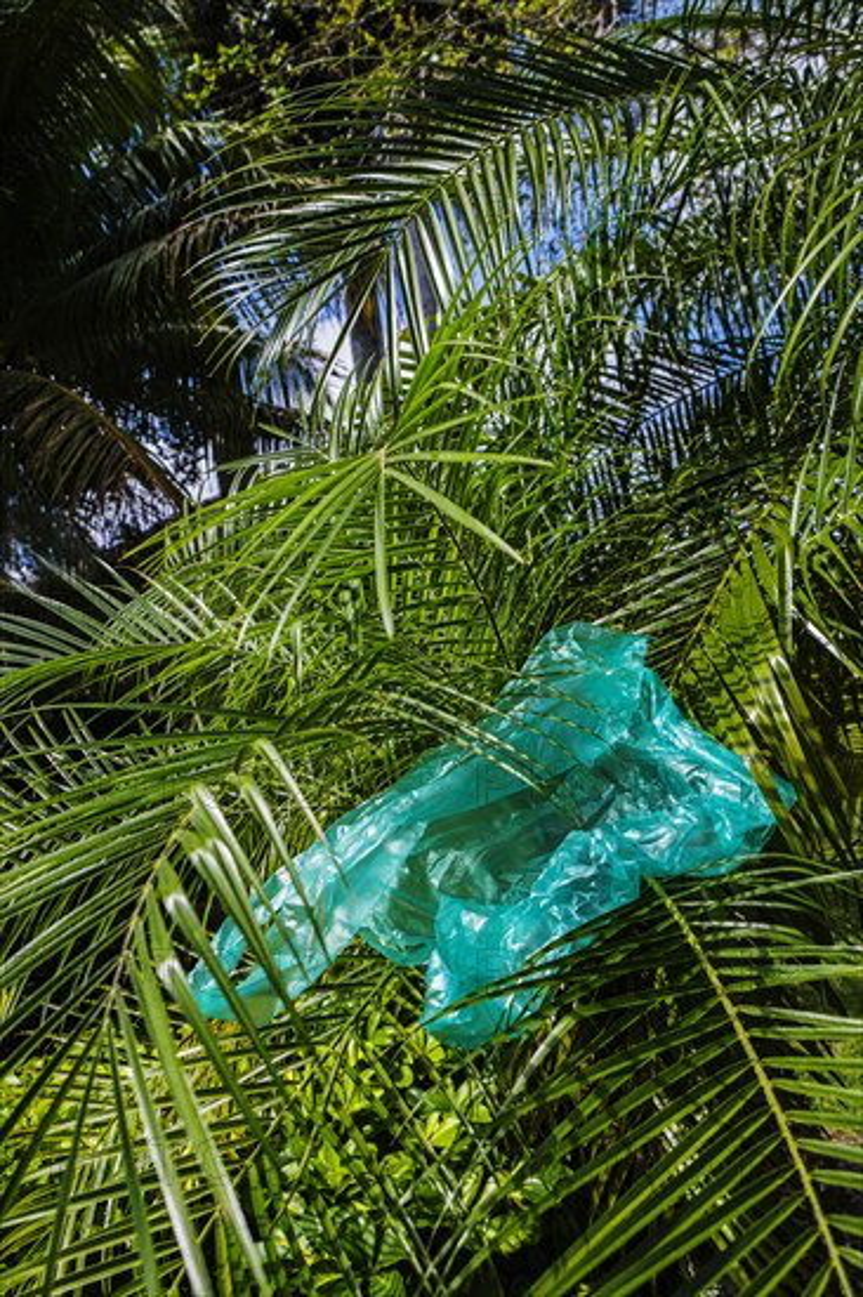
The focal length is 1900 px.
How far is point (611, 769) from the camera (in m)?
2.22
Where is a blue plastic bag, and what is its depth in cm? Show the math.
Pixel: (508, 840)
Opposite edges: (206, 1010), (701, 732)
Size in pixels = √((701 - 206)² + (1010 - 732)²) = 568 px
Real size ≈ 65.0 cm
Distance = focal length · real size / size in pixels = 1900 · 65.0 / 568 = 217.4 cm
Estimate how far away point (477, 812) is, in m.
2.21
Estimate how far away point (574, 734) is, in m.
2.23
